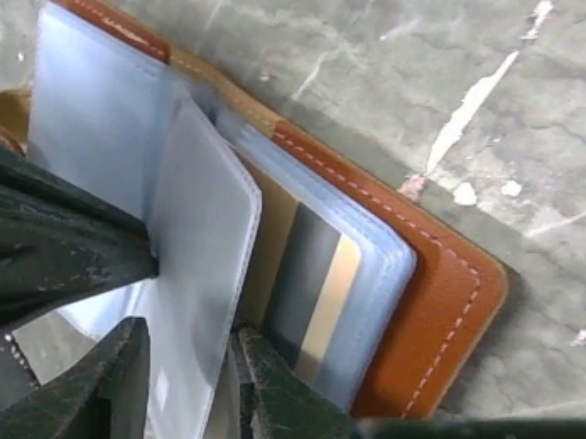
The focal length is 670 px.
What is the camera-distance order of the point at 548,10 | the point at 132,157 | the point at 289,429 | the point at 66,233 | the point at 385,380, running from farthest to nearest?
the point at 132,157, the point at 66,233, the point at 385,380, the point at 548,10, the point at 289,429

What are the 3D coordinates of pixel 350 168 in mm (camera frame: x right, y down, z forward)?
(11, -10, 135)

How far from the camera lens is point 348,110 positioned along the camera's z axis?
0.454ft

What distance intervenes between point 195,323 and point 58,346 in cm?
11.5

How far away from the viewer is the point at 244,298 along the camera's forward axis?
155 mm

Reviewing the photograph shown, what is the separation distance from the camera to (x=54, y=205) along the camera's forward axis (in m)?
0.162

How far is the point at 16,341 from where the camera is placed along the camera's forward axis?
0.921 feet

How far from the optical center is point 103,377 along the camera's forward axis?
0.102 m

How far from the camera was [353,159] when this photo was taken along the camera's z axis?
13.9cm

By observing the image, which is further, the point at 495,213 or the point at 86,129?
the point at 86,129

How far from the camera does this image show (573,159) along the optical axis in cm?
11.1

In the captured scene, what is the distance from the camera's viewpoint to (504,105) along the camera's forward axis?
4.59 inches

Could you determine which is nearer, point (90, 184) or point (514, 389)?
point (514, 389)

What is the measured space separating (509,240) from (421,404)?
0.034 metres

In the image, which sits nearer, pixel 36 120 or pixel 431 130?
pixel 431 130

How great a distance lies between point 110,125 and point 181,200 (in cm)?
3.6

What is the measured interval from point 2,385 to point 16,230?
0.179 metres

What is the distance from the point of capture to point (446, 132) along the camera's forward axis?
0.125 metres

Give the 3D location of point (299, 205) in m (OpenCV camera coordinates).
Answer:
(0.001, -0.003, 0.137)

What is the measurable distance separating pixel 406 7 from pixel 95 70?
0.303 ft

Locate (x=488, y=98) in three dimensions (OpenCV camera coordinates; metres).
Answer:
(0.033, -0.020, 0.118)

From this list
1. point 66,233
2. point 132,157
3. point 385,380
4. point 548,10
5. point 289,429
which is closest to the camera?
point 289,429

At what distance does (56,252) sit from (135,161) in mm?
35
